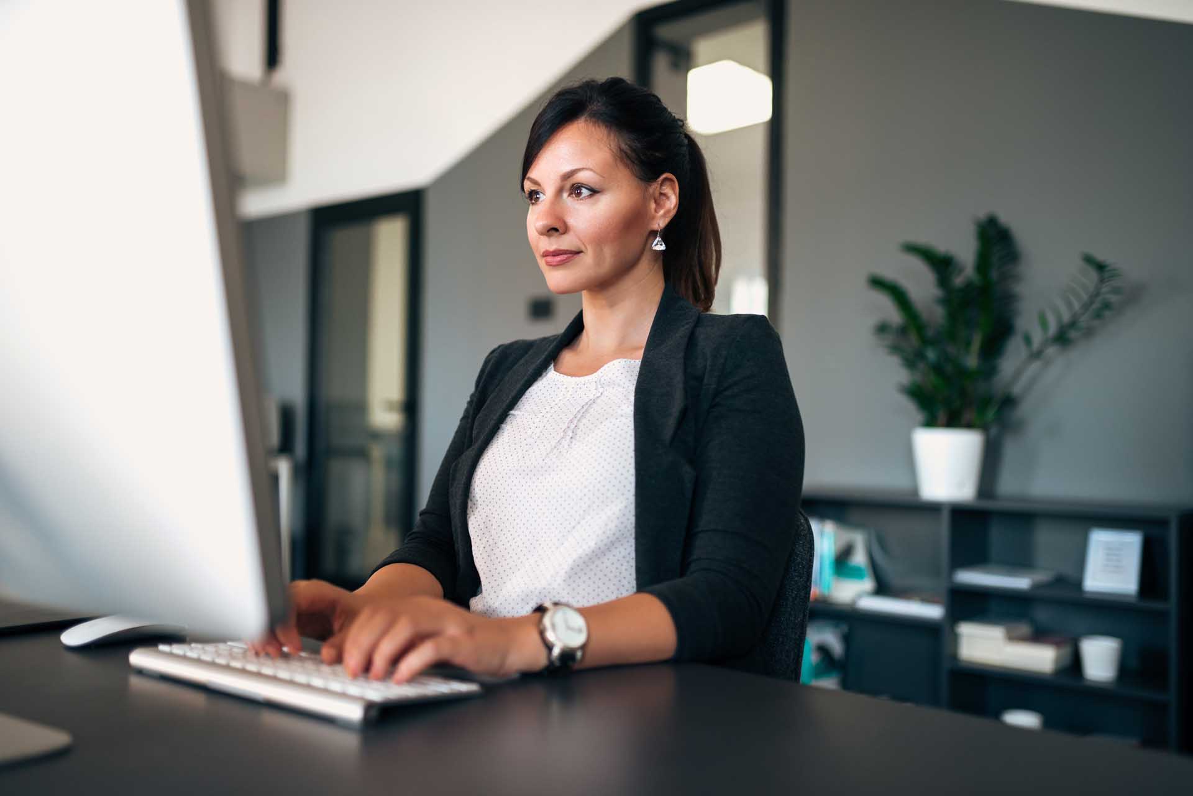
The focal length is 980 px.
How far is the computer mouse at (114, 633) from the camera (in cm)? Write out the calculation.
Endpoints: (61, 643), (183, 630)
Real size ≈ 11.4 cm
Size in the image = √((183 - 61)² + (643 - 630)²) = 123 px
Distance from the camera = focal length · real size / size in the image = 980 · 11.4 / 123 = 90.8 cm
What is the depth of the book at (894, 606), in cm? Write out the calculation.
Endpoints: (855, 601), (944, 612)
Real size ≈ 29.2 cm
Size in the image = √((944 - 855)² + (612 - 601)²) = 90 px
Distance from the camera = focal length · real size / size in the image = 980 · 29.2 / 90 = 318.0 cm
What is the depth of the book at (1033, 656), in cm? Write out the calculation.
Endpoints: (1001, 656), (1073, 656)
Real size ≈ 21.0 cm
Size in the image = 1073 - 1001 = 72 px
Distance from the camera = focal length · real size / size in the image = 980 · 21.0 / 72 = 285.8 cm
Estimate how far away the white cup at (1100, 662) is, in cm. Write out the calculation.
Endpoints: (1100, 635), (1100, 683)
Real size ≈ 13.8 cm
Size in the image = 683 - 635 = 48 px
Distance from the camera = focal length · real size / size in the image = 980 · 13.8 / 48 = 281.8 cm
